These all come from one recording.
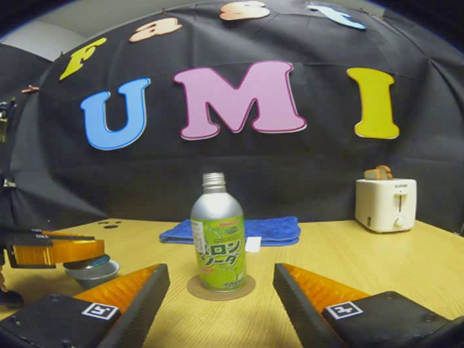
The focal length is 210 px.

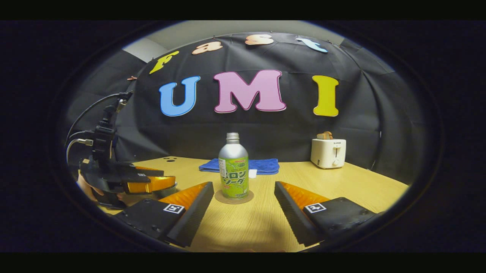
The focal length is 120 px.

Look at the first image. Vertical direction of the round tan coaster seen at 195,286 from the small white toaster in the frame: down
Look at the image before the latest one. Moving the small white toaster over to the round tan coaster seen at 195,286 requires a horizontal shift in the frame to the left.
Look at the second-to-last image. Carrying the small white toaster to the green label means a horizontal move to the left in the frame.
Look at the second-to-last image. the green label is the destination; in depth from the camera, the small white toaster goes closer
